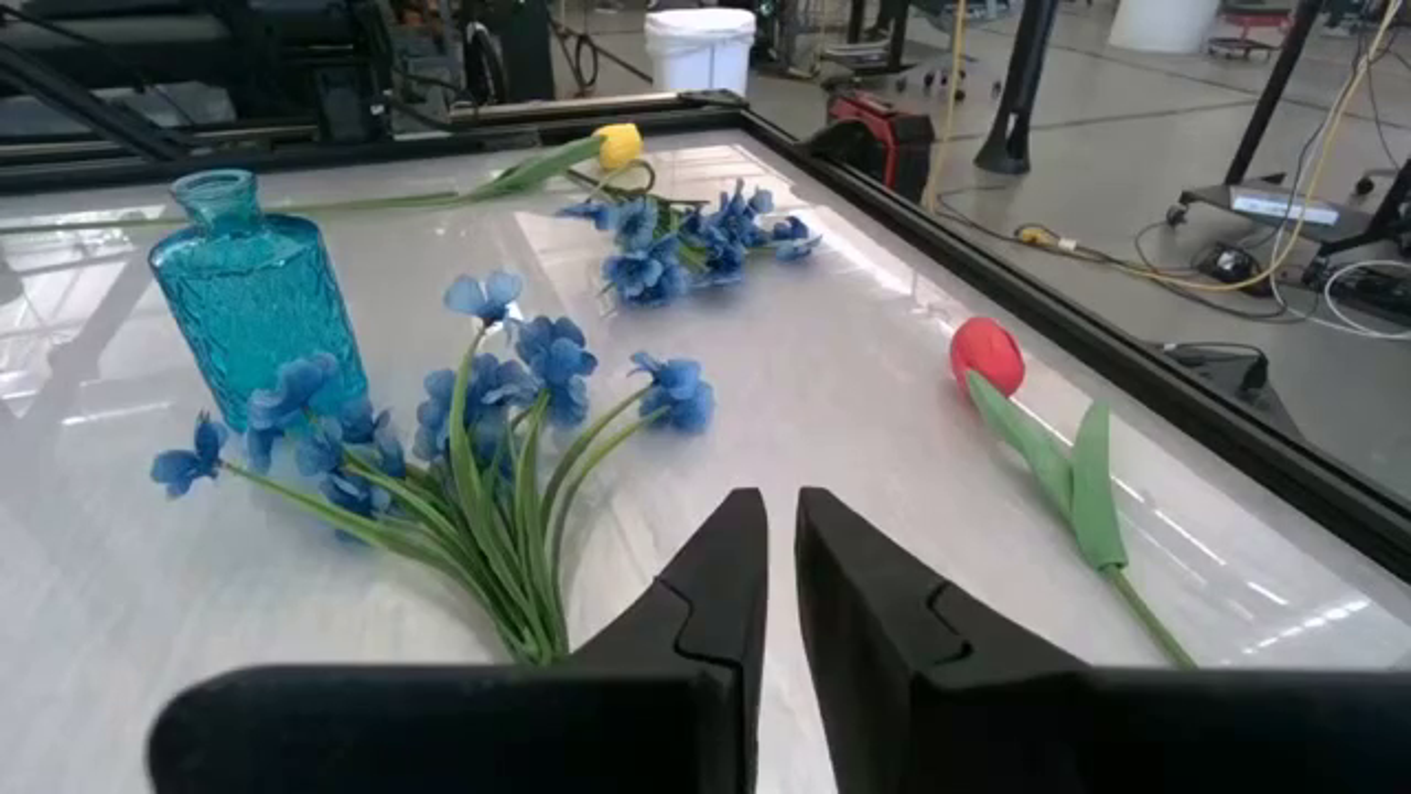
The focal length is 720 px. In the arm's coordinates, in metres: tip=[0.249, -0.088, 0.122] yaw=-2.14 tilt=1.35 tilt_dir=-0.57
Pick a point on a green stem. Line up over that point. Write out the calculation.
Green stem: at (1114, 574)
Going straight down, the gripper lands: below the image
Gap right in the image: about 0.144 m
Gap up in the image: about 0.110 m
Image right, in the arm's axes = (cos(yaw), sin(yaw)) = (cos(-2.14), sin(-2.14)) = (-0.539, -0.842)
Image up, in the arm's axes = (-sin(yaw), cos(yaw)) = (0.842, -0.539)
Move = gap right * image right + gap up * image up = 0.144 * (-0.539, -0.842) + 0.110 * (0.842, -0.539) = (0.015, -0.181) m
Target = tip + move = (0.249, -0.088) + (0.015, -0.181) = (0.264, -0.269) m
Distance to move = sqrt(0.015^2 + (-0.181)^2) = 0.182 m
Already lined up (within 0.02 m)? 0.182 >= 0.02, so no
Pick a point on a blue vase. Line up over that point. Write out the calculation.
Blue vase: at (243, 267)
Going straight down, the gripper lands: below the image
Gap right in the image: about -0.195 m
Gap up in the image: about 0.179 m
Image right, in the arm's axes = (cos(yaw), sin(yaw)) = (cos(-2.14), sin(-2.14)) = (-0.539, -0.842)
Image up, in the arm's axes = (-sin(yaw), cos(yaw)) = (0.842, -0.539)
Move = gap right * image right + gap up * image up = -0.195 * (-0.539, -0.842) + 0.179 * (0.842, -0.539) = (0.256, 0.068) m
Target = tip + move = (0.249, -0.088) + (0.256, 0.068) = (0.505, -0.020) m
Distance to move = sqrt(0.256^2 + 0.068^2) = 0.265 m
Already lined up (within 0.02 m)? 0.265 >= 0.02, so no
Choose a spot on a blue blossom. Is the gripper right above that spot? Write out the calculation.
Blue blossom: at (184, 464)
Going straight down, the gripper lands: below the image
Gap right in the image: about -0.215 m
Gap up in the image: about 0.133 m
Image right, in the arm's axes = (cos(yaw), sin(yaw)) = (cos(-2.14), sin(-2.14)) = (-0.539, -0.842)
Image up, in the arm's axes = (-sin(yaw), cos(yaw)) = (0.842, -0.539)
Move = gap right * image right + gap up * image up = -0.215 * (-0.539, -0.842) + 0.133 * (0.842, -0.539) = (0.228, 0.109) m
Target = tip + move = (0.249, -0.088) + (0.228, 0.109) = (0.477, 0.021) m
Distance to move = sqrt(0.228^2 + 0.109^2) = 0.253 m
Lined up (within 0.02 m)? 0.253 >= 0.02, so no
